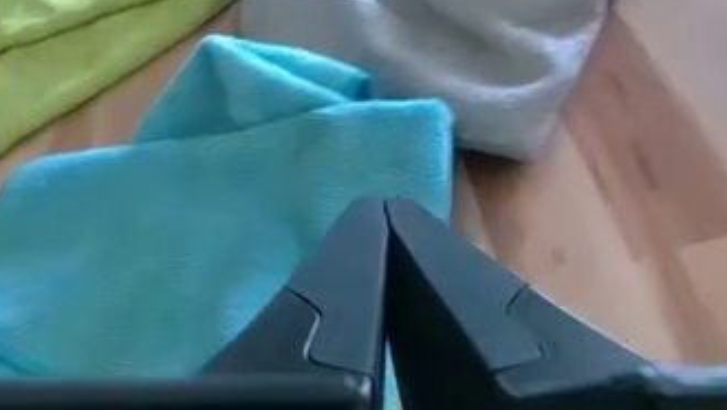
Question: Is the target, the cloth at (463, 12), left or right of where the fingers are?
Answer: Right.

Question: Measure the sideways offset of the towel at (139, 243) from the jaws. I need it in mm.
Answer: Left 83 mm.

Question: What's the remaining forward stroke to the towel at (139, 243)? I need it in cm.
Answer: Roughly 15.7 cm.

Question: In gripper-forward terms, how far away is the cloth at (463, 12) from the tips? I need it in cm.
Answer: Roughly 21.8 cm.

